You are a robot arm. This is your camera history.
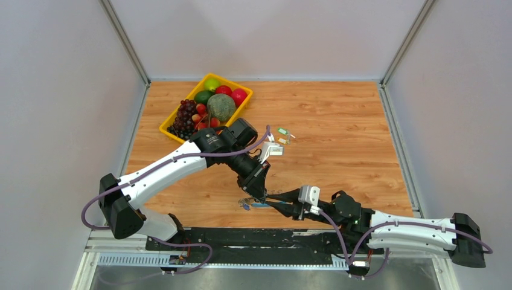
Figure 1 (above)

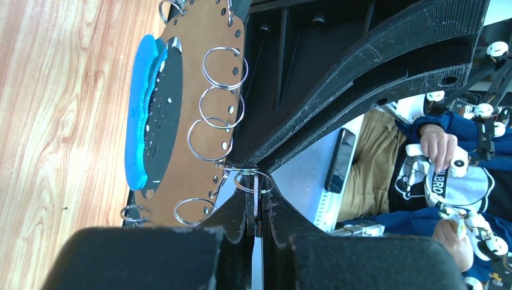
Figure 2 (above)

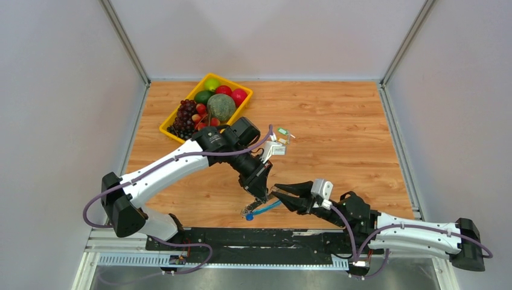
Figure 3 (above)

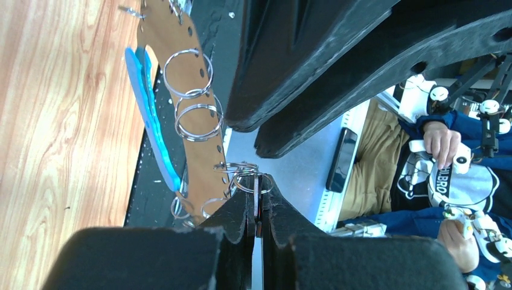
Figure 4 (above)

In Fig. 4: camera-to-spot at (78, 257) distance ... 3.2 cm
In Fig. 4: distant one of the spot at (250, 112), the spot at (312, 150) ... the spot at (312, 150)
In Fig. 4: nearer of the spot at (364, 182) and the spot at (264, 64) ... the spot at (264, 64)
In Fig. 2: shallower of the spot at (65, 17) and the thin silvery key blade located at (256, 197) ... the thin silvery key blade located at (256, 197)
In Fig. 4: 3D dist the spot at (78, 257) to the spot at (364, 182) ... 101.5 cm
